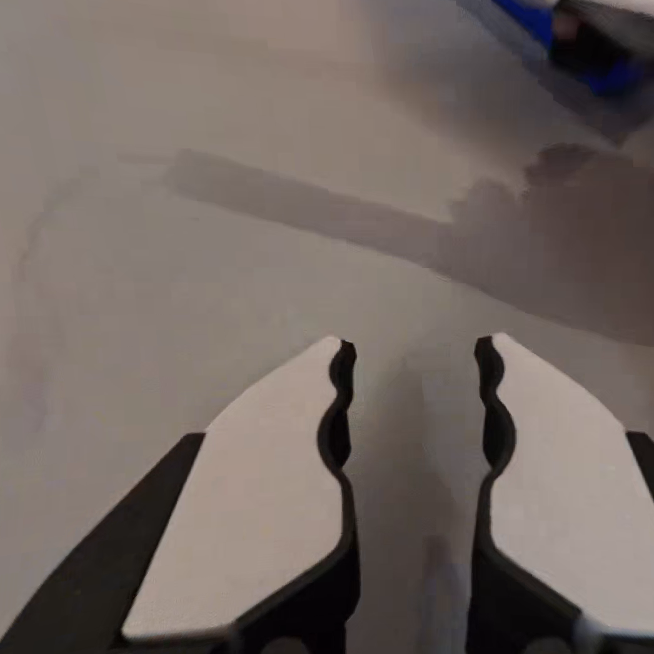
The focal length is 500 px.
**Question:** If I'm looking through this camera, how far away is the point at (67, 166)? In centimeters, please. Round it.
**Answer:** 27 cm.

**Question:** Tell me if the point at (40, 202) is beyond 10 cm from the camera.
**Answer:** Yes.

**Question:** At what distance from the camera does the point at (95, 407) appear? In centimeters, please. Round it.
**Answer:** 21 cm.

